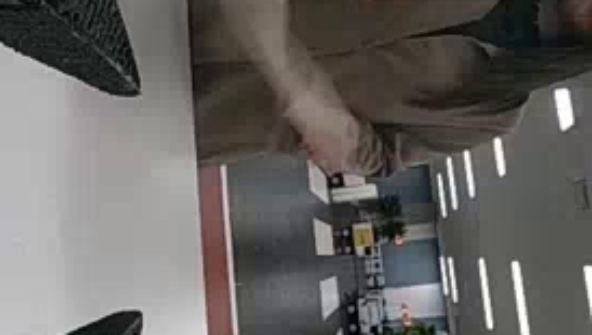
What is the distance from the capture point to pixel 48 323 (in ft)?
1.287

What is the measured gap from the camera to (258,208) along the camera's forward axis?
13.525ft

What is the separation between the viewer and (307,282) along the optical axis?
5831 mm

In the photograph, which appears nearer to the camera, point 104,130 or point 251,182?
point 104,130

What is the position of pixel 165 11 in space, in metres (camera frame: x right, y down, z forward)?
(-0.188, -0.224, 0.706)

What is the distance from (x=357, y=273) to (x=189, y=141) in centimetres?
987.3

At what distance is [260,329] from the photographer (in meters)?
3.690

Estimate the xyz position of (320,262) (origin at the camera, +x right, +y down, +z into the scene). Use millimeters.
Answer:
(380, 1447, 7028)

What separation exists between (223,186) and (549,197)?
3.264 m

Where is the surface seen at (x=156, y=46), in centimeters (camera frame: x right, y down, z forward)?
(-19.0, -16.4, 66.6)

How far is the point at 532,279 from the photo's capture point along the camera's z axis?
5302 mm

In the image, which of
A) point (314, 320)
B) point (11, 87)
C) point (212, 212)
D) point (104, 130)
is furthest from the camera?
point (314, 320)

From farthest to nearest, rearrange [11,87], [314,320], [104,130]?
[314,320]
[104,130]
[11,87]

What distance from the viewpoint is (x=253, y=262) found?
12.365ft

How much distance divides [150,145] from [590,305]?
414.5 cm

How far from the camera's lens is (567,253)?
163.48 inches

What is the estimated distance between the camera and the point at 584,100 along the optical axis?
11.551 feet

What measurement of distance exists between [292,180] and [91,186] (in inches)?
209.66

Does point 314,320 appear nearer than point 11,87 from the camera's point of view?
No

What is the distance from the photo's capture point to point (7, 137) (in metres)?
0.384

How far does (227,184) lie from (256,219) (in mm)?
682

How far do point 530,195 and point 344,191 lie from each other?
457.8cm

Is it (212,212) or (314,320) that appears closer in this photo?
(212,212)
